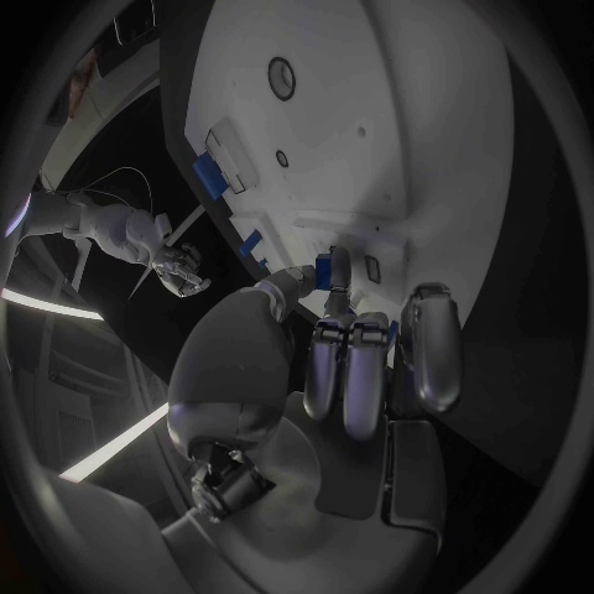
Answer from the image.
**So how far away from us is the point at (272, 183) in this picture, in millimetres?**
160 mm

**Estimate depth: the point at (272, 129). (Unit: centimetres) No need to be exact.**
10 cm

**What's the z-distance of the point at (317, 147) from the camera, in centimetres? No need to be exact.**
9 cm

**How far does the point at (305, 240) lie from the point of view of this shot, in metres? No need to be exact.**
0.18 m

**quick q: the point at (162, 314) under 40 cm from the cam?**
no

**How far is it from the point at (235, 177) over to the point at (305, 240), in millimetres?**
98 mm

